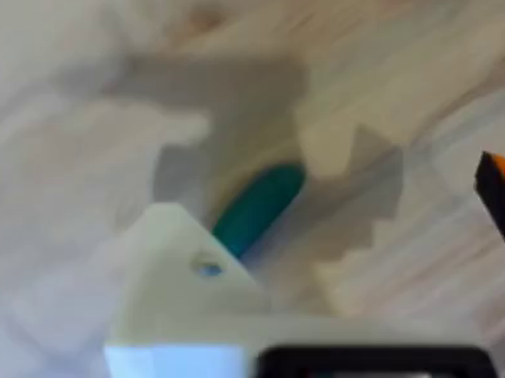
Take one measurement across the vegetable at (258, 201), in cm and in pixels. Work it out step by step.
Physical span ≈ 3.2 cm
Edges: (244, 187), (277, 219)
Span in pixels = sqrt((277 - 244)^2 + (219 - 187)^2) = 46 px
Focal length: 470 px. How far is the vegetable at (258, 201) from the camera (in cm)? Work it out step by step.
Distance = focal length * physical span / span in pixels = 470 * 3.2 / 46 = 32.7 cm
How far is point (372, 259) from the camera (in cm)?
36.4
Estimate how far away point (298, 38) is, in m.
0.341
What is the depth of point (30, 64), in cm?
31.0
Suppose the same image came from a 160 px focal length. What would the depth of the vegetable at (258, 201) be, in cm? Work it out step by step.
Distance = focal length * physical span / span in pixels = 160 * 3.2 / 46 = 11.1 cm
